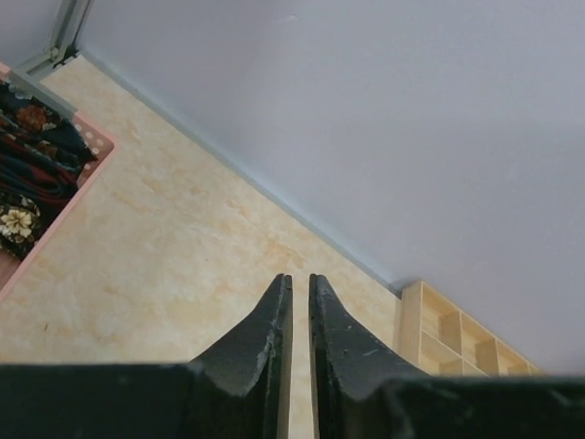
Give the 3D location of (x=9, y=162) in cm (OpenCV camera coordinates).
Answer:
(-30.0, -6.0, 48.9)

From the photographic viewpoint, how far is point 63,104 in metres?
0.545

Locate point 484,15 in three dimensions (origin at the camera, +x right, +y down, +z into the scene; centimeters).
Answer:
(24.2, -25.8, 57.7)

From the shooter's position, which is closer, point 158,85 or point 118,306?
point 118,306

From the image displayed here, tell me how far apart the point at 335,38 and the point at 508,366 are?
28.62 inches

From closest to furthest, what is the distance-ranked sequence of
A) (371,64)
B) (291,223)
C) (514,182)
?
(371,64), (514,182), (291,223)

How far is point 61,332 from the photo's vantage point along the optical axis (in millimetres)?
490

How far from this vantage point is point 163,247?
2.048ft

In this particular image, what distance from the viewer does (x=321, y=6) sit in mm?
618

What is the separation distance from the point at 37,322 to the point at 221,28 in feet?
1.505

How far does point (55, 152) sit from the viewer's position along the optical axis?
0.542 meters

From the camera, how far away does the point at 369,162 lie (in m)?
0.755

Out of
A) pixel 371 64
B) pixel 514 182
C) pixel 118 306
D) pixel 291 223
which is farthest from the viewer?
pixel 291 223

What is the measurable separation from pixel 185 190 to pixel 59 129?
20.1 cm

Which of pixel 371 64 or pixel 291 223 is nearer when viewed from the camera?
pixel 371 64

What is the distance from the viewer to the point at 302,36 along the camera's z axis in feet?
2.130

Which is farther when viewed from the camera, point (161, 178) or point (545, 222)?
point (545, 222)

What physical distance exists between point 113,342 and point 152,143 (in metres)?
0.320

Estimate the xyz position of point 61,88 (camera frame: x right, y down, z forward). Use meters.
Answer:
(-0.330, -0.186, 0.660)

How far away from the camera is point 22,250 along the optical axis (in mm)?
463

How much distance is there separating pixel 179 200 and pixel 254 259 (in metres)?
0.143

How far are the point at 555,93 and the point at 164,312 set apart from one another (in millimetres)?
592

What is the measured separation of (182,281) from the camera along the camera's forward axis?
0.613 metres
